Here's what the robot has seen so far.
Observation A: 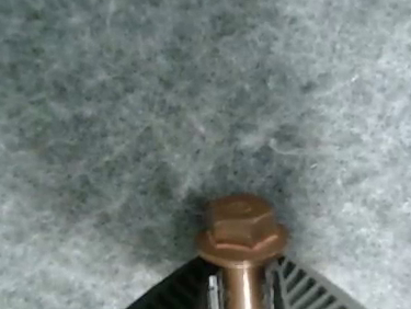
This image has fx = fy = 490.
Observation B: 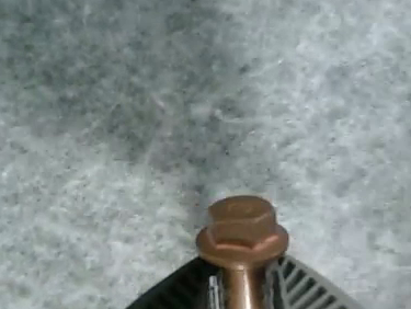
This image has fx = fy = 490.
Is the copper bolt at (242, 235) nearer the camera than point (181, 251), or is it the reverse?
That would be the copper bolt at (242, 235).
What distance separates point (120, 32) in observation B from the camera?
The camera is 14.0 cm from point (120, 32) in observation B.
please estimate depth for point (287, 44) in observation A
The depth is 10.7 cm.
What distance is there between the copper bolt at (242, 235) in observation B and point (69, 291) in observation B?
I'd say 7.0 cm.
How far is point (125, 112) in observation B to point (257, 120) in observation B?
The distance is about 3.7 cm.
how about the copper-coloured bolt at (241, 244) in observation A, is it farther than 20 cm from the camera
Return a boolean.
false
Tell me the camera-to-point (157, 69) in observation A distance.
That's 10.9 cm.
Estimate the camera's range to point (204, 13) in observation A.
10.6 cm or so.
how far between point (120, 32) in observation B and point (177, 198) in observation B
4.9 cm
